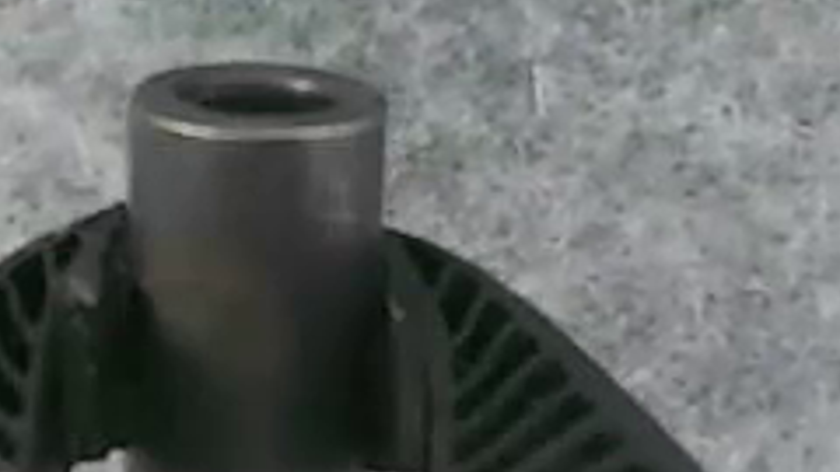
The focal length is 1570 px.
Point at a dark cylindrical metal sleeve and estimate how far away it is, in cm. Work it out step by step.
Pixel: (250, 194)
Edge pixels: (144, 329), (385, 327)
Apparent span = √((385 - 144)² + (329 - 327)²) = 241 px
Physical span ≈ 1.9 cm
Distance from the camera = focal length · physical span / apparent span = 1570 · 1.9 / 241 = 12.4 cm
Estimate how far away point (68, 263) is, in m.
0.123
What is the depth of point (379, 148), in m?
0.122
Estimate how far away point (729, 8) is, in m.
0.158
